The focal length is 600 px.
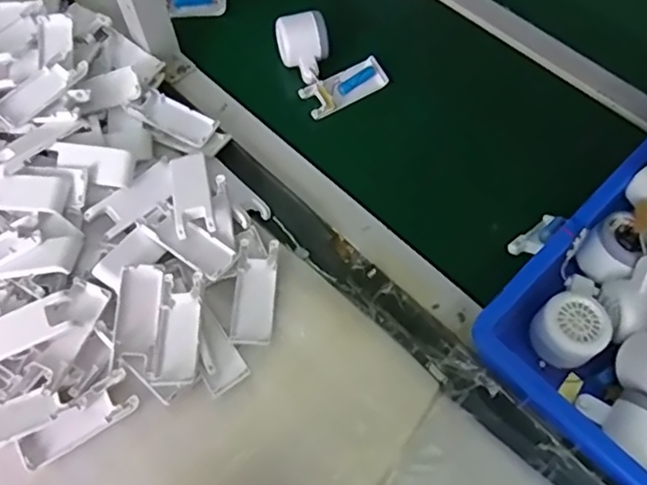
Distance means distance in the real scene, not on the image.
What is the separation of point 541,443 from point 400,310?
0.550 feet

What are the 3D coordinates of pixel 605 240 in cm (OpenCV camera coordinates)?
(26.1, -0.2, 56.4)

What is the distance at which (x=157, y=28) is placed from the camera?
2.243 ft

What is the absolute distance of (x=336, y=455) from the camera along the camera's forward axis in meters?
0.53

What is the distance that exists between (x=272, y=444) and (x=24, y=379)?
0.744ft

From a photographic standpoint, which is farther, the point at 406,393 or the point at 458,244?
the point at 458,244

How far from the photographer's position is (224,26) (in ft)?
2.54

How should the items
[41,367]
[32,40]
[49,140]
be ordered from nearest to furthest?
[41,367]
[49,140]
[32,40]

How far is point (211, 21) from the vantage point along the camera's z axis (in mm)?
774

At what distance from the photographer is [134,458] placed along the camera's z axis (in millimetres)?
527

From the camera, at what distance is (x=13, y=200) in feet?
1.93

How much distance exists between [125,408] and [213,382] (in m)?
0.08

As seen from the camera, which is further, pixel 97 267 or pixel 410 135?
pixel 410 135

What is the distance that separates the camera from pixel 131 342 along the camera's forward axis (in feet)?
1.80

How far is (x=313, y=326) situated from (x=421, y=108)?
0.41m

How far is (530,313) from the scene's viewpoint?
0.56 m

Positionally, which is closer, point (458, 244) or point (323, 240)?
point (323, 240)

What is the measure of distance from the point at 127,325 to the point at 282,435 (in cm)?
17.2

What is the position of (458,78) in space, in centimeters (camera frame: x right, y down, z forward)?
(18.5, -22.5, 82.3)

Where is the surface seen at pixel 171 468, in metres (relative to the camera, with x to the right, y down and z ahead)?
(-0.130, 0.193, 0.522)

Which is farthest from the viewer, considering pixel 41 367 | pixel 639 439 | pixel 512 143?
pixel 512 143

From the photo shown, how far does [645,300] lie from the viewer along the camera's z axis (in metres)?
0.53

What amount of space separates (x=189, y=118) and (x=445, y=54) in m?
0.37
